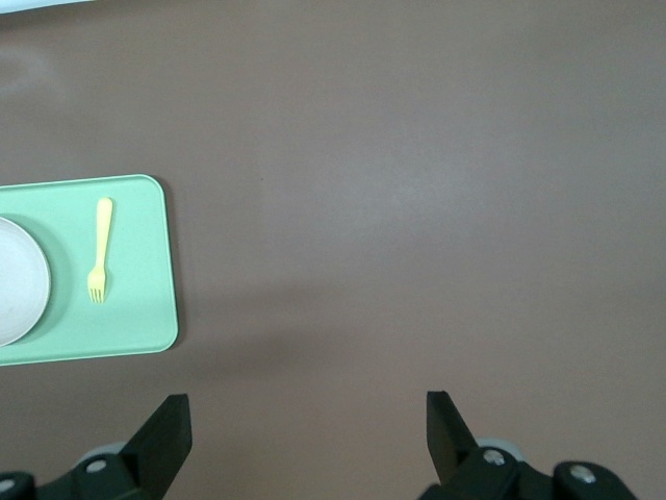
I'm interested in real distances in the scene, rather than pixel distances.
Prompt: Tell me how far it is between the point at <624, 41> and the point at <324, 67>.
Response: 0.44 meters.

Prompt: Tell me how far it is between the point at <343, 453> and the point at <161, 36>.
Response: 0.68 meters.

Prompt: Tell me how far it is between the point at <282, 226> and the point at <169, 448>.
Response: 0.48 meters.

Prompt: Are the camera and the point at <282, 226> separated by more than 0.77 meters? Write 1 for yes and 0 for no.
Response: 0

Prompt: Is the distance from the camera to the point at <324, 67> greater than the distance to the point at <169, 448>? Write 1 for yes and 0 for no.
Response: 1

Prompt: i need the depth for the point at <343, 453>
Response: 0.62 meters.

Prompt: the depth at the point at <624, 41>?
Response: 0.59 meters.

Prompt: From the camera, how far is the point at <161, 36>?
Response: 0.59 meters.

